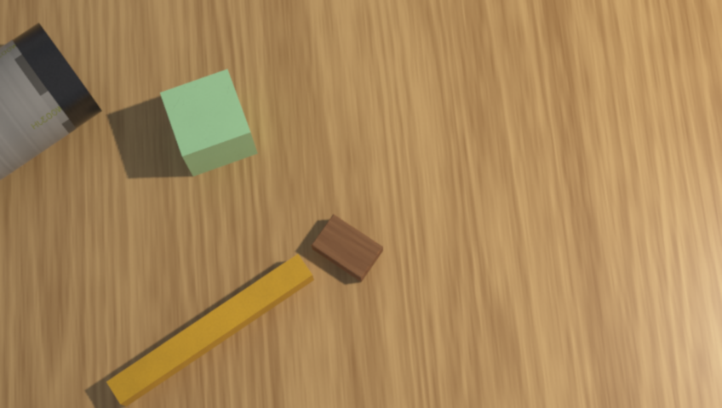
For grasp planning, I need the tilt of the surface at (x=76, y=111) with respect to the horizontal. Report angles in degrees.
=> about 72°
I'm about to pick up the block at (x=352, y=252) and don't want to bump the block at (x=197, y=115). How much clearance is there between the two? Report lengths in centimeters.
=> about 5 centimeters
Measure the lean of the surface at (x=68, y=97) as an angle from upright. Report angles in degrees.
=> about 39°
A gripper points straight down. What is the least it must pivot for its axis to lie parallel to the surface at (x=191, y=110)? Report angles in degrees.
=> about 90°
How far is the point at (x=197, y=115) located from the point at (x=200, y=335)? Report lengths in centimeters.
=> about 10 centimeters
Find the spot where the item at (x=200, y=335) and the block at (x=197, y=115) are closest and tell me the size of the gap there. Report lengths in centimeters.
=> about 6 centimeters
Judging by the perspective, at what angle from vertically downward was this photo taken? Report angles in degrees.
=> about 15°
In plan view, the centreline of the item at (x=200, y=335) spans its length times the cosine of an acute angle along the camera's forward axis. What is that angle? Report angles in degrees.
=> about 59°
